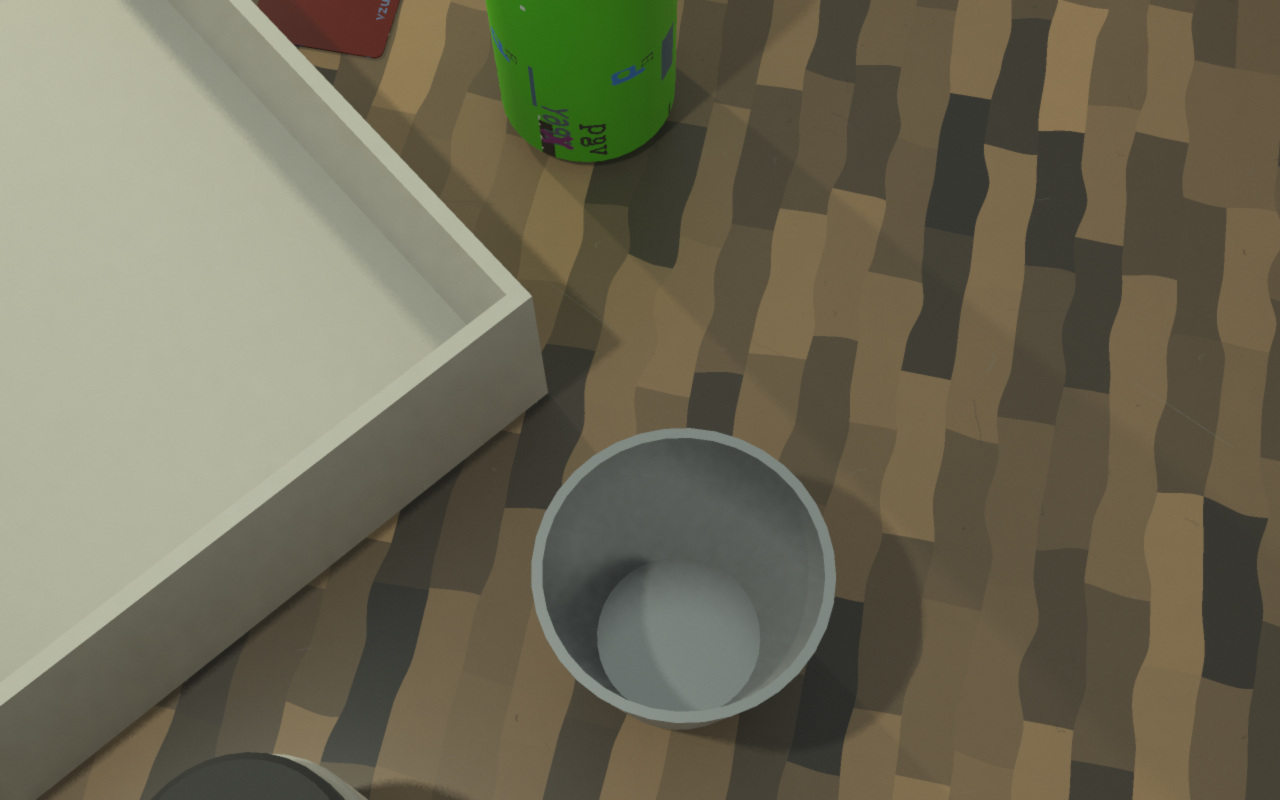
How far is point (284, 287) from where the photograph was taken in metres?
0.531

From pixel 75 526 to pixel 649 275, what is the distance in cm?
21.4

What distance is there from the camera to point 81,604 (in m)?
0.487

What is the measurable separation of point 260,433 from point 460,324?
7.8cm

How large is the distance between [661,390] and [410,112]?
0.148 metres

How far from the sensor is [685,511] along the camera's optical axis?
46.2cm

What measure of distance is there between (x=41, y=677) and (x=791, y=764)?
22.4 cm

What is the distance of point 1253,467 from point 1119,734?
0.106 metres

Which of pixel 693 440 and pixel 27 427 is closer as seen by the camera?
pixel 693 440

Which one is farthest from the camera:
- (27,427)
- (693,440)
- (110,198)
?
(110,198)

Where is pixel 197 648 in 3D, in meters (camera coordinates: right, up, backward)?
(-0.139, -0.078, -0.467)

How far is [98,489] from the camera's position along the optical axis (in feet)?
1.646

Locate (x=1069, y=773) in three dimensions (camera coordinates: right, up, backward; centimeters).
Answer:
(13.5, -11.7, -46.7)

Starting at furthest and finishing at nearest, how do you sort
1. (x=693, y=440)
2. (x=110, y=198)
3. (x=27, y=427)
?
1. (x=110, y=198)
2. (x=27, y=427)
3. (x=693, y=440)

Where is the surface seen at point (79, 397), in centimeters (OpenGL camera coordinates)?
(-19.4, 0.1, -51.5)

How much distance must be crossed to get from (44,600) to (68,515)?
29mm

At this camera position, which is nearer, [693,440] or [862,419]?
[693,440]

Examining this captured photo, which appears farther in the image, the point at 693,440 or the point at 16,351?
the point at 16,351

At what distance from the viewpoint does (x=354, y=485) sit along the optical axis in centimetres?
45.9

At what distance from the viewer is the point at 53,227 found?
0.541 metres

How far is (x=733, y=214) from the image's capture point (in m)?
0.544

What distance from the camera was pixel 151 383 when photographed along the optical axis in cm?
51.7

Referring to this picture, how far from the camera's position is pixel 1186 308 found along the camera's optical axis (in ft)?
1.734
